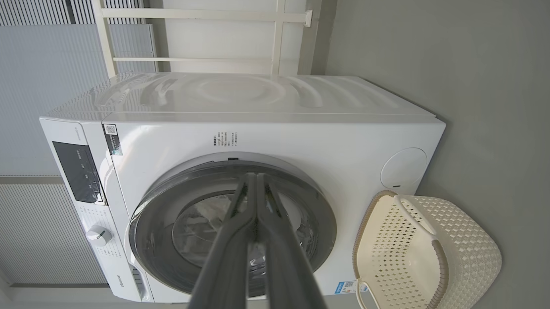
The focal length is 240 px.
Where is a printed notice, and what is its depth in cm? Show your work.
Location: (226, 138)
Endpoints: (213, 139), (237, 139)
Size in the image = 237 − 213 = 24 px
Real size ≈ 4.5 cm
Distance = focal length × real size ÷ size in the image = 240 × 4.5 ÷ 24 = 45.0 cm
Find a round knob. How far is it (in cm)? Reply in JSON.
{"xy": [98, 234], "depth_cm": 54.4}
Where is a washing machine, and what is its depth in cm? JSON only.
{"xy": [158, 139], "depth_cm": 44.4}
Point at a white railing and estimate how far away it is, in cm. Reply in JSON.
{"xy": [279, 17], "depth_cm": 102.1}
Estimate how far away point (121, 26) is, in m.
1.033
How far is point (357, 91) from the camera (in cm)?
61.6
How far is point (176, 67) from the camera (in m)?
1.129
